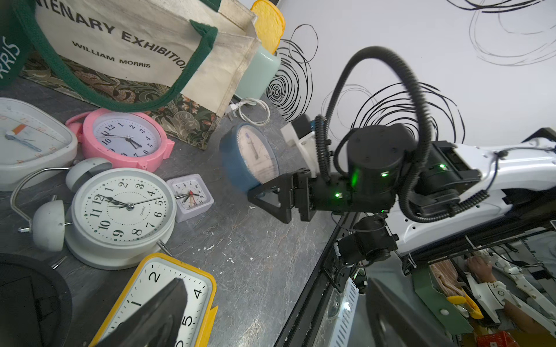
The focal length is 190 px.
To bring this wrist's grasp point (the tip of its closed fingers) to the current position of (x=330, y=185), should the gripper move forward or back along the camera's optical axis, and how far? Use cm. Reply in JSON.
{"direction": "forward", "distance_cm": 17.8}

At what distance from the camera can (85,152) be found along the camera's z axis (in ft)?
0.89

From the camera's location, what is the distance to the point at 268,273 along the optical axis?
1.184 feet

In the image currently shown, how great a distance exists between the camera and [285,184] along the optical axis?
0.858ft

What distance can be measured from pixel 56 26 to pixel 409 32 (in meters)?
0.76

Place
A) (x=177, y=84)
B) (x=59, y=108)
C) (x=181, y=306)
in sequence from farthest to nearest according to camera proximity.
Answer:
(x=59, y=108) → (x=177, y=84) → (x=181, y=306)

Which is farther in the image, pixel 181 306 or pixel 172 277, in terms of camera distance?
pixel 172 277

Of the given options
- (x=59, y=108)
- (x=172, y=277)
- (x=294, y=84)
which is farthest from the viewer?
(x=294, y=84)

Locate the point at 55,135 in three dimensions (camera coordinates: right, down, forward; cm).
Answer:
(-27.8, -4.7, 24.5)

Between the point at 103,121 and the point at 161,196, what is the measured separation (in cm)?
14.7

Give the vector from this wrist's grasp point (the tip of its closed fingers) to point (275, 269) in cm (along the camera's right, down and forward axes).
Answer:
(-0.1, 12.0, 28.1)

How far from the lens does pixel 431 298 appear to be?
635 mm

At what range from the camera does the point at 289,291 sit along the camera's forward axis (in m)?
0.37

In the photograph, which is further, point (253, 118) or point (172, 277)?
point (253, 118)

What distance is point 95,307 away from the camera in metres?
0.21

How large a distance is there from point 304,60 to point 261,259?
68.4 centimetres

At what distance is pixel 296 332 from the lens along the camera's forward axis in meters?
0.33

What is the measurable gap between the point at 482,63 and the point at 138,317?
2.629ft

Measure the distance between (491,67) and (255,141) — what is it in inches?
25.36

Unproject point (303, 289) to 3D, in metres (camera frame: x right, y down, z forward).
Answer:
(0.054, 0.216, 0.393)

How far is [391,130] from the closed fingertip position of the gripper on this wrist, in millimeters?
192

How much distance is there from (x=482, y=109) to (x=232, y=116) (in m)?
0.69

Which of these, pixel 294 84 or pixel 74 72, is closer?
pixel 74 72

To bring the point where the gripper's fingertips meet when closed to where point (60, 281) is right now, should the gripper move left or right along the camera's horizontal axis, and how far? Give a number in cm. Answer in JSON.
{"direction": "left", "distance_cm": 19.0}

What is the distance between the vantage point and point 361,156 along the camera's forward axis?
7.97 inches

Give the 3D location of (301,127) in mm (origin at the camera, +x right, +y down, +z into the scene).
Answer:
(38, -69, 296)

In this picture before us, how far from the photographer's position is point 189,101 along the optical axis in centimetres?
35.2
